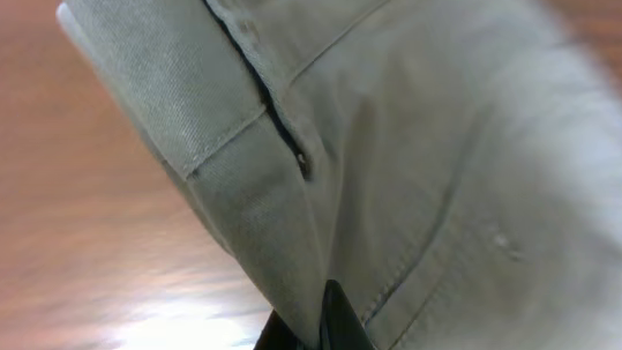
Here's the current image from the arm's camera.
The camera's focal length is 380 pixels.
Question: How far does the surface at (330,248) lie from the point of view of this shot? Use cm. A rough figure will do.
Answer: 20

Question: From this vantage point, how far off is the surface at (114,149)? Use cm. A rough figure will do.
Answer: 19

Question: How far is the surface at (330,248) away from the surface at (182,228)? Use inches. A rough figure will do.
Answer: 3

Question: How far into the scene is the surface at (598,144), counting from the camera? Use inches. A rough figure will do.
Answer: 9

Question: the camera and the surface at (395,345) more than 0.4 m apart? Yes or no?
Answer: no

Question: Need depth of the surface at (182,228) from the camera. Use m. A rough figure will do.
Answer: 0.19

